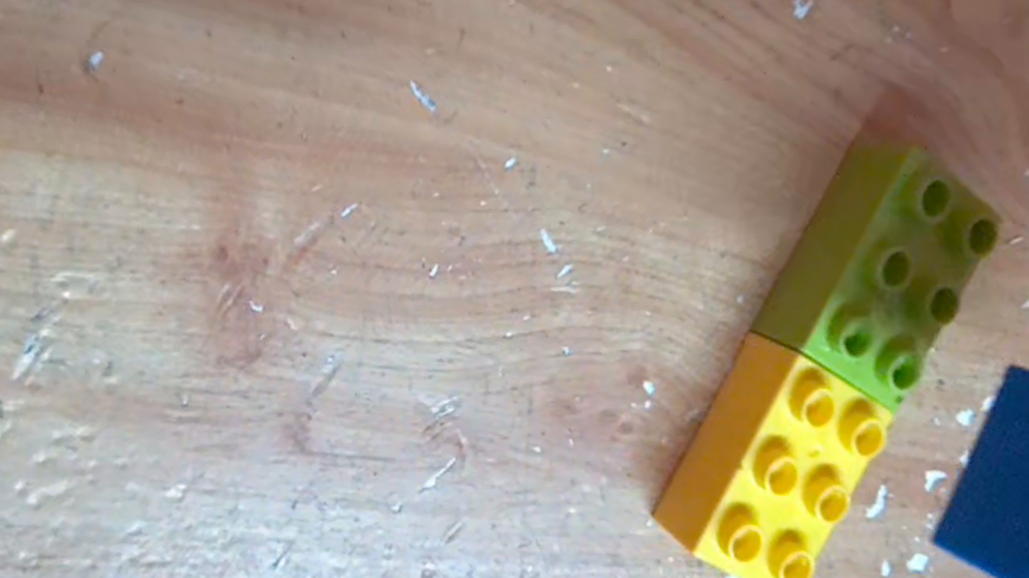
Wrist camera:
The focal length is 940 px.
Question: Does the yellow brick at [788, 440] measure narrower than 20 millimeters? Reply YES or NO.
Answer: NO

Question: Does the lime brick at [862, 301] measure less than 60 millimeters in width? Reply YES or NO.
Answer: YES

Question: To reach the yellow brick at [788, 440] in this image, which way should the lime brick at [862, 301] go vertically?
Answer: down

Question: which direction does the yellow brick at [788, 440] have to move sideways to be centered in the pic?
Answer: left

Question: Must the lime brick at [862, 301] go left or right to be in the horizontal centre of the picture?
Answer: left

